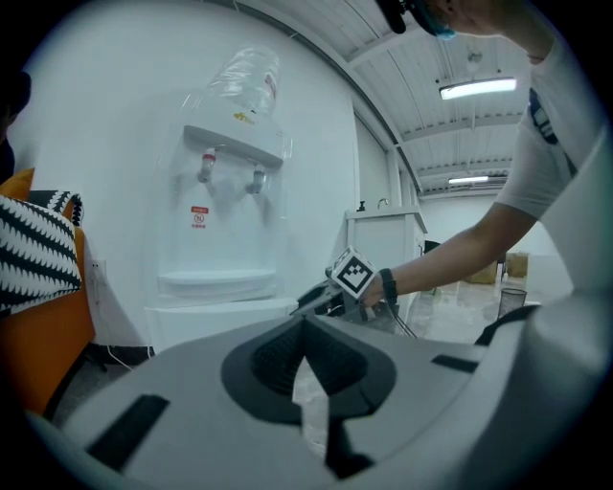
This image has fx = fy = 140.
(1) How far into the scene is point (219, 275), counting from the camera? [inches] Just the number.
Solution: 10.1
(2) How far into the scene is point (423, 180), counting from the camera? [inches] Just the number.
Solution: 134.4
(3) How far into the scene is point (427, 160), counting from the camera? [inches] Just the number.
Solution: 108.8
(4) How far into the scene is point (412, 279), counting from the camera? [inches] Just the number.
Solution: 10.0
